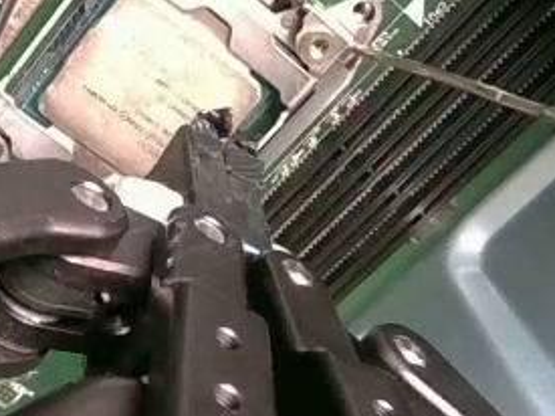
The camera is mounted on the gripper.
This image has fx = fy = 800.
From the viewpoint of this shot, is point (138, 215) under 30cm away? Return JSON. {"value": true}
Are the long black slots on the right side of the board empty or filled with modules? The long black slots look empty.
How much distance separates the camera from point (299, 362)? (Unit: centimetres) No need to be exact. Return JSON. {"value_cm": 11}
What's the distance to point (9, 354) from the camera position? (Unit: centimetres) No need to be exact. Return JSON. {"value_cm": 11}
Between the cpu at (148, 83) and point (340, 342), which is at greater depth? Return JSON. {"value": "cpu at (148, 83)"}
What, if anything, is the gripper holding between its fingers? Nothing that can be seen
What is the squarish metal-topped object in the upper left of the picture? It is a computer processor (CPU) sitting in its socket.
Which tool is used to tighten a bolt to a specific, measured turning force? A torque wrench
